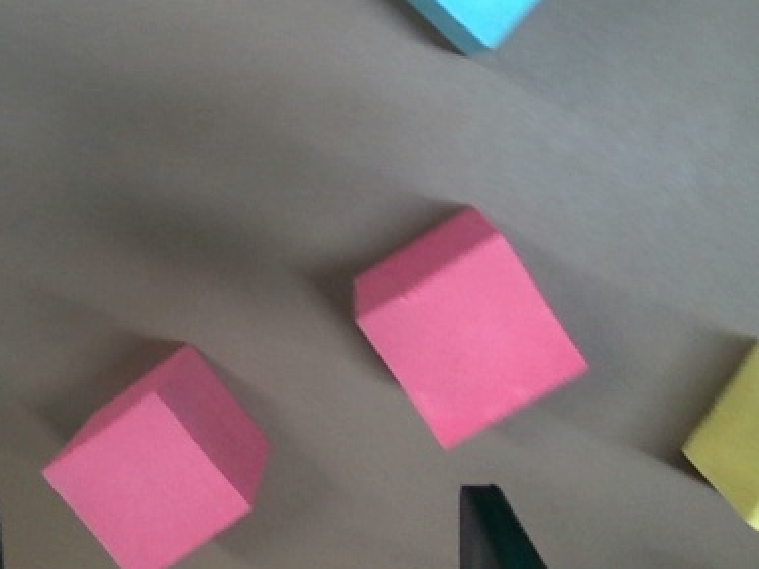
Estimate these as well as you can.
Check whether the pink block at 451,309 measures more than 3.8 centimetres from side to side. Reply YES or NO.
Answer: YES
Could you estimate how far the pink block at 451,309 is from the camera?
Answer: 27.5 centimetres
